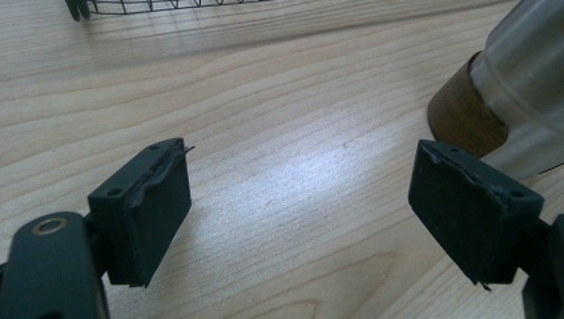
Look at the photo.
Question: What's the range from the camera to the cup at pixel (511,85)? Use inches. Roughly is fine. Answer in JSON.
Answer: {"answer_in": 5}

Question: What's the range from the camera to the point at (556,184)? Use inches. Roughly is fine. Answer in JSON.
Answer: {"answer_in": 6}

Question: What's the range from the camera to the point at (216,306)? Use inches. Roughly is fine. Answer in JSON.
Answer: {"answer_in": 4}

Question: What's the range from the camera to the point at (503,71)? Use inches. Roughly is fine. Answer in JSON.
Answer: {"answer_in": 5}

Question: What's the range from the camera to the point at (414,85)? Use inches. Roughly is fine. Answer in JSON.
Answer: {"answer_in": 7}

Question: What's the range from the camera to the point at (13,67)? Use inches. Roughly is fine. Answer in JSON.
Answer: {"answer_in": 5}

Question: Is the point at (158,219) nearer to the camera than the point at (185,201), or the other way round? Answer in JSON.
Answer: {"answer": "point at (158,219)"}

